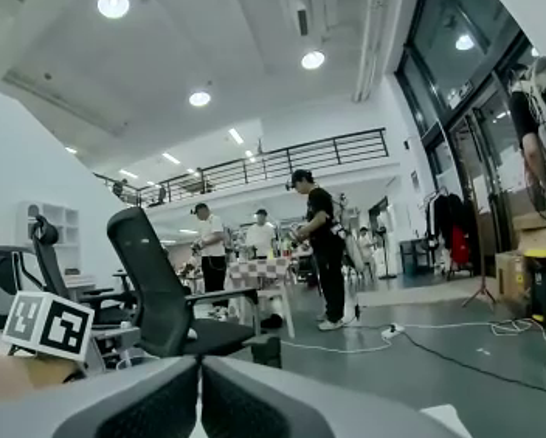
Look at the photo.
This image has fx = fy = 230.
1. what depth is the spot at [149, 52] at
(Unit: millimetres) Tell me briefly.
Relative to the camera, the spot at [149, 52] sits at a depth of 4574 mm.
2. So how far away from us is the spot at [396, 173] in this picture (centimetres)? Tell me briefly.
Along the camera's viewing axis, the spot at [396, 173] is 644.8 cm out.
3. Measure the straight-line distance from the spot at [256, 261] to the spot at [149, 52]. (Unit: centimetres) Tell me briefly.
The distance separating the spot at [256, 261] and the spot at [149, 52] is roughly 576.9 cm.
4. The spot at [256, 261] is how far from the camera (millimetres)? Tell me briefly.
Along the camera's viewing axis, the spot at [256, 261] is 2172 mm out.
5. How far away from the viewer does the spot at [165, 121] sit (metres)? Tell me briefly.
The camera is separated from the spot at [165, 121] by 7.208 m.
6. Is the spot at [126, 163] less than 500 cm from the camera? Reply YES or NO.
NO
